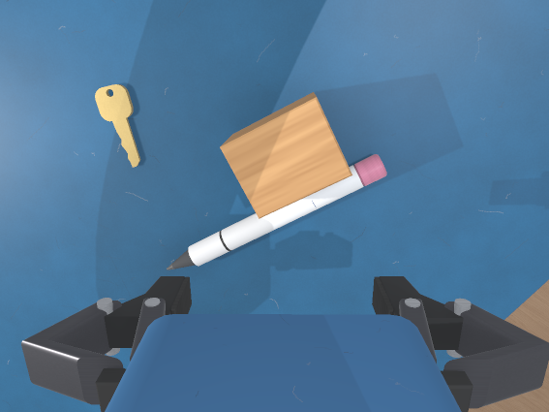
For this image, determine the depth of pixel (208, 4). Roughly is fine. Answer: 8 in
Length of the straight line joining the marker seen at (261, 226) and the key seen at (119, 116)? Roughly is fine. Answer: 4 in
Depth comparison between pixel (100, 100) and the block seen at (286, 156): which is farther? Answer: pixel (100, 100)
Report the depth value at the marker seen at (261, 226). Roughly is fine. Answer: 9 in
Based on this photo, what's the distance between pixel (161, 189) and the block seen at (286, 156)? Roughly is fine. Answer: 3 in
